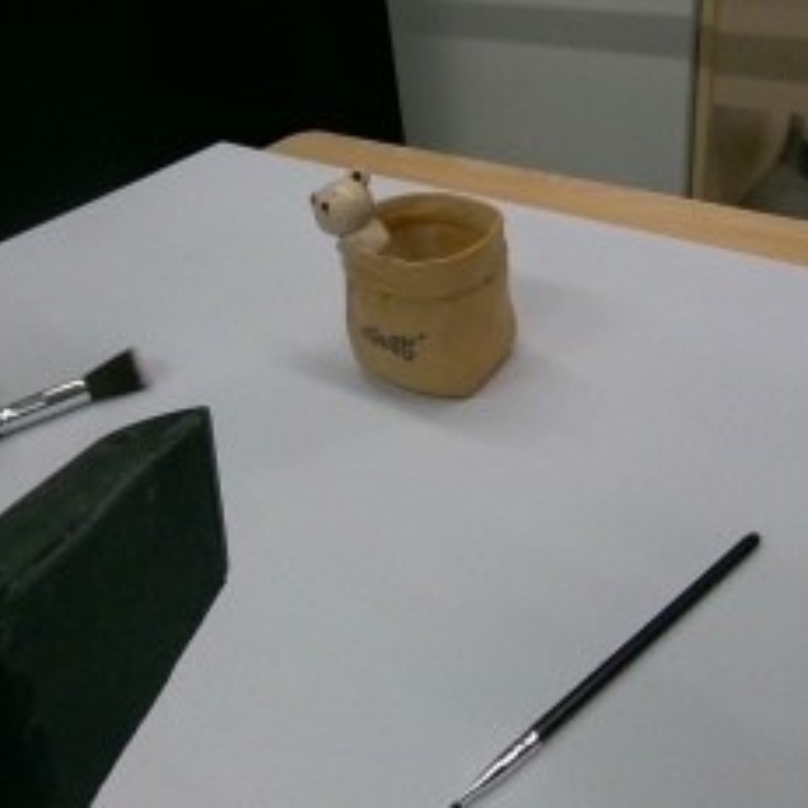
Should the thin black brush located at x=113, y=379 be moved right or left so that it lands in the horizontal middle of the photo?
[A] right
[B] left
[A]

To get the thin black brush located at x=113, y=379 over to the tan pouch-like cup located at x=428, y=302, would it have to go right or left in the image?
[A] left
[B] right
[B]

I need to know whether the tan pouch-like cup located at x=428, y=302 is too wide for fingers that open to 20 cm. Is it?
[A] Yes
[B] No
[B]

